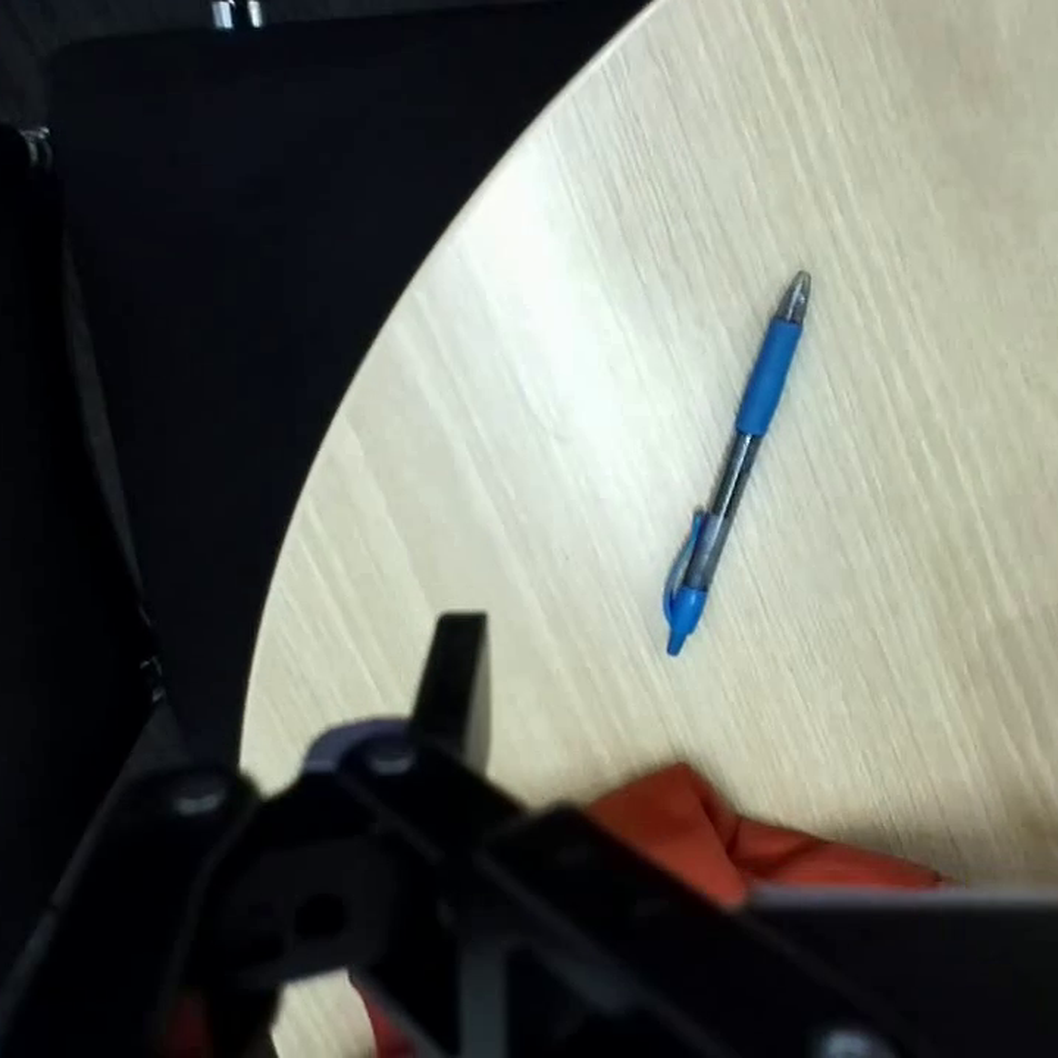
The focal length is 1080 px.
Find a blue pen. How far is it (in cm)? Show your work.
Pixel: (686, 589)
Endpoints: (669, 640), (802, 272)
Span in pixels = sqrt((802 - 669)**2 + (640 - 272)**2) = 391 px
True span ~ 13.2 cm
Depth = focal length * true span / span in pixels = 1080 * 13.2 / 391 = 36.5 cm
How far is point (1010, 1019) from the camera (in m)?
0.082
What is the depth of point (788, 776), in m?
0.407
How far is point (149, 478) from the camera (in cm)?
63.0
